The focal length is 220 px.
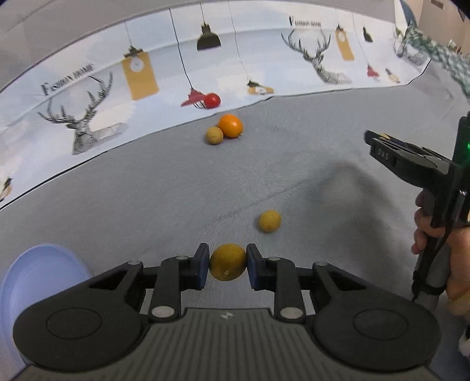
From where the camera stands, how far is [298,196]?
27.4 centimetres

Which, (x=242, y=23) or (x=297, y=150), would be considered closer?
(x=297, y=150)

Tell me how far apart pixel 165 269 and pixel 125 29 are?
459mm

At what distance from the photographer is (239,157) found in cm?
31.2

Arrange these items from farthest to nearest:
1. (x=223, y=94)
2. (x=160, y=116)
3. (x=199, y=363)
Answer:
(x=223, y=94) → (x=160, y=116) → (x=199, y=363)

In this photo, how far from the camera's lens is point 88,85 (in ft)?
1.12

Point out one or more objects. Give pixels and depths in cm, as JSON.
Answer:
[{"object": "grey cloth", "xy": [147, 190], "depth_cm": 28.0}, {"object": "yellow fruit", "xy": [227, 266], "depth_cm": 12.4}]

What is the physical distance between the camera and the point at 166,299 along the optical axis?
6.6cm

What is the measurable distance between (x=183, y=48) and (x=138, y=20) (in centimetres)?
12.2

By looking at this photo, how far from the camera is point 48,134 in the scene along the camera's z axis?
342 millimetres

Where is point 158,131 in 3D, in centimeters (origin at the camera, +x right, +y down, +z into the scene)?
(-12.2, -11.0, 35.1)

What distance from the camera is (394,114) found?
1.370ft

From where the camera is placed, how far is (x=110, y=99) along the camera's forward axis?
14.93 inches

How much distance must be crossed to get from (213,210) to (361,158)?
26.0cm

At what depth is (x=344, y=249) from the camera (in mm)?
228

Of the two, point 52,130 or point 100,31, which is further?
point 52,130

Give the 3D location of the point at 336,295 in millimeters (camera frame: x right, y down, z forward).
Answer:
(39, 36, 66)

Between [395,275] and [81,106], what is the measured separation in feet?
2.04
